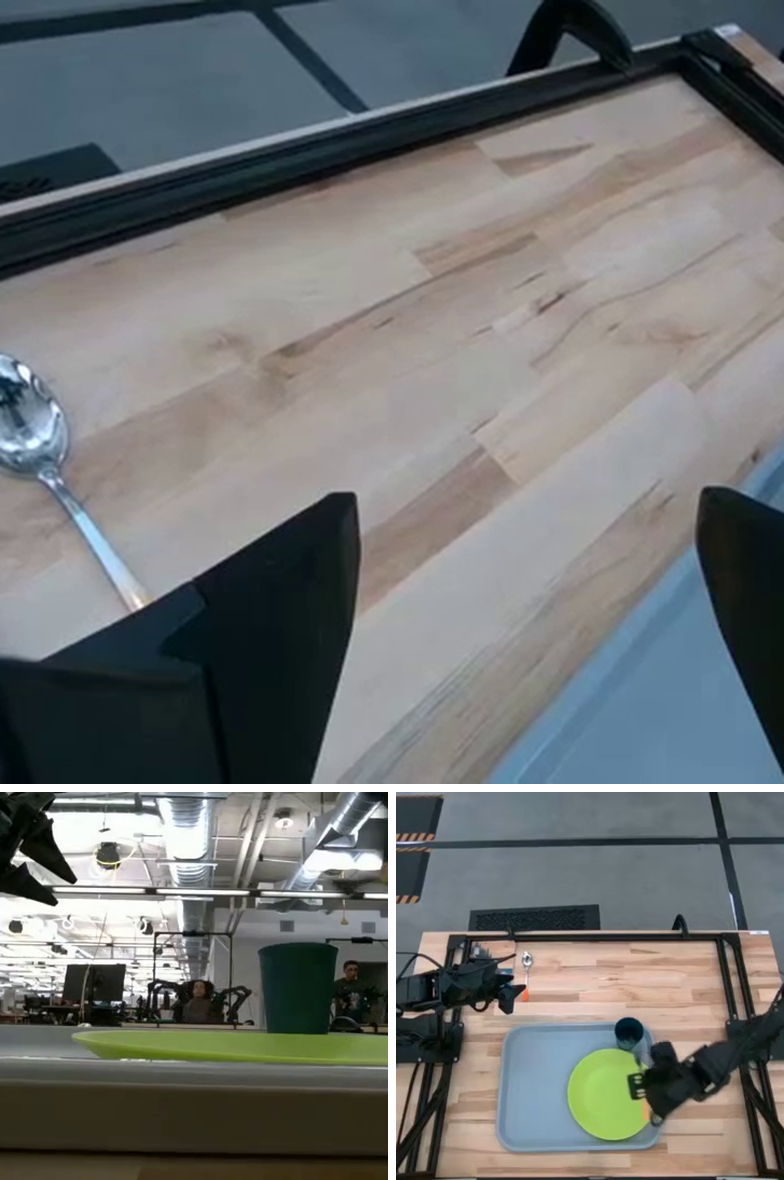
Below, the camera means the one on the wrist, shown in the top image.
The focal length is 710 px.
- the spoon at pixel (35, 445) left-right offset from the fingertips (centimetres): left by 18.2
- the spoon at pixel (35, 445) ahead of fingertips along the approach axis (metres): 0.160
